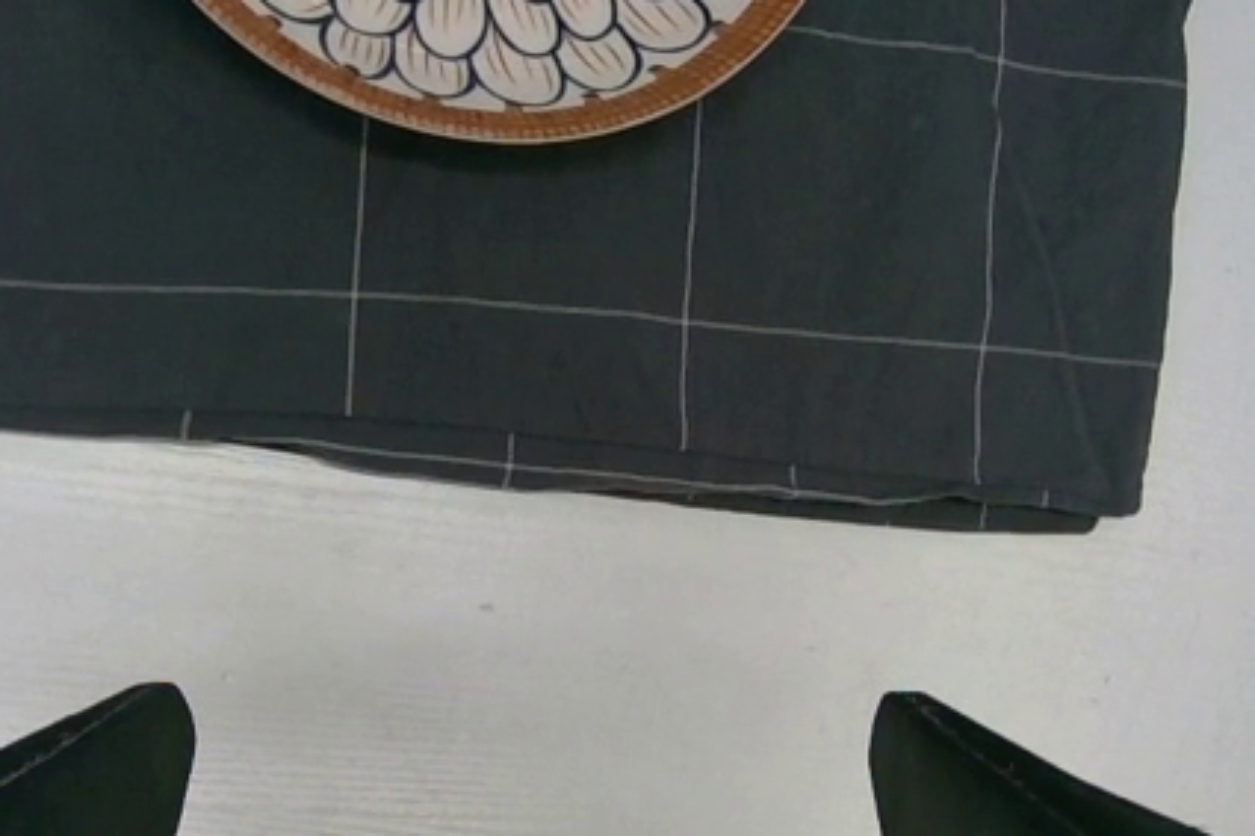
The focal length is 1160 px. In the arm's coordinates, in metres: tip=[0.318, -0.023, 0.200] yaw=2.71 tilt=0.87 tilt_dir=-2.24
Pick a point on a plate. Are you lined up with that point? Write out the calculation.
Plate: pixel (527, 119)
Going straight down, the gripper lands at: (380, 613)
Offset right in the image ≈ 0.033 m
Offset up in the image ≈ 0.127 m
Image right, in the arm's axes = (cos(yaw), sin(yaw)) = (cos(2.71), sin(2.71)) = (-0.908, 0.418)
Image up, in the arm's axes = (-sin(yaw), cos(yaw)) = (-0.418, -0.908)
Move = offset right × image right + offset up × image up = 0.033 × (-0.908, 0.418) + 0.127 × (-0.418, -0.908) = (-0.083, -0.102) m
New position = tip + move = (0.318, -0.023) + (-0.083, -0.102) = (0.235, -0.125) m
Distance to move = √((-0.083)² + (-0.102)²) = 0.132 m
Lined up (within 0.02 m)? 0.132 ≥ 0.02, so no
